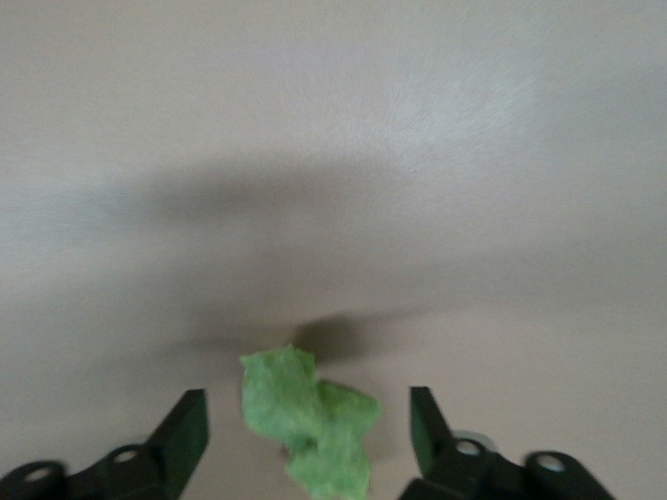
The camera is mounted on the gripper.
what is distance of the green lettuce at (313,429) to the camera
22.7 cm
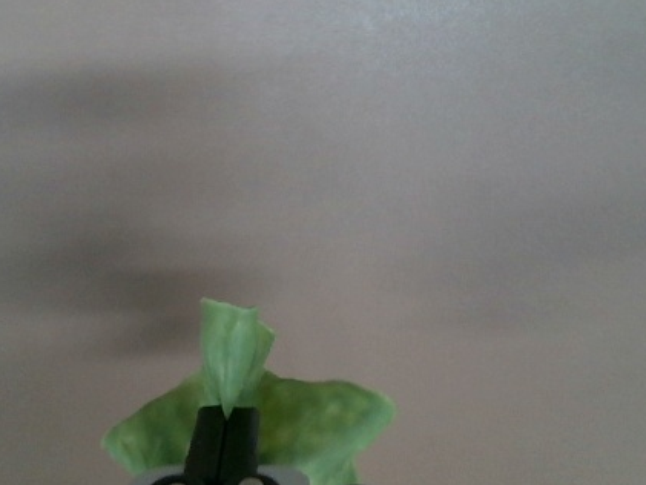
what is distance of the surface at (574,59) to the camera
31.4 cm
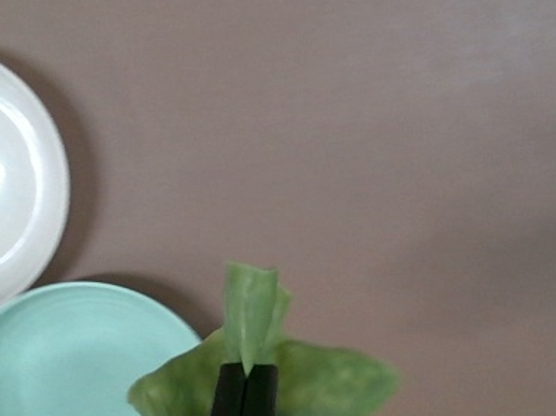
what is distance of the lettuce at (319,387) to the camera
15.8 cm
